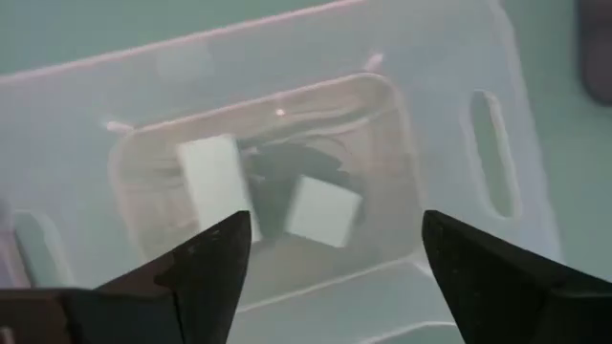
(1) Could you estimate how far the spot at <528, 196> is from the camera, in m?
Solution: 0.206m
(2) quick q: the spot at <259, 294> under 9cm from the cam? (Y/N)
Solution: N
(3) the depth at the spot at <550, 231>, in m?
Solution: 0.209m
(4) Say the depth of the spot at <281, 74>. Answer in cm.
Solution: 18.3cm
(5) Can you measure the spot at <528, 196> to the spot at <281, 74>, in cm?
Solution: 18.1cm
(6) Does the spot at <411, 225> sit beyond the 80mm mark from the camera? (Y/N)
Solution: Y
